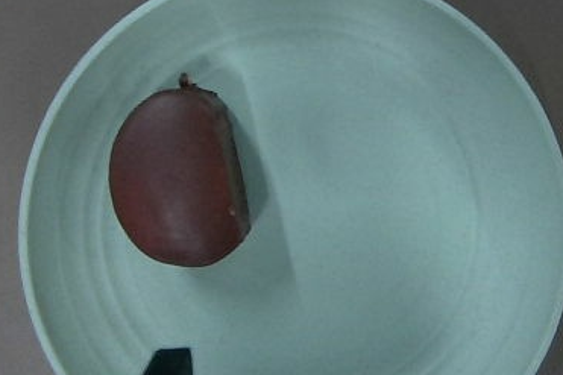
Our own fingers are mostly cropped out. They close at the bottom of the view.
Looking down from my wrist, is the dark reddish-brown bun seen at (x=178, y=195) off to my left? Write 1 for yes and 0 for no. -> 1
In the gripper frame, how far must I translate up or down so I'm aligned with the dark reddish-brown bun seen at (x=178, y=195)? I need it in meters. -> 0.022 m up.
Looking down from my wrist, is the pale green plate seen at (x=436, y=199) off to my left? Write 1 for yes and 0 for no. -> 0
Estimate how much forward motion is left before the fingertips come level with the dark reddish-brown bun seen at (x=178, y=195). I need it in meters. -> About 0.075 m.
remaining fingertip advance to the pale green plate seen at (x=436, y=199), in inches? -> About 4.6 in.
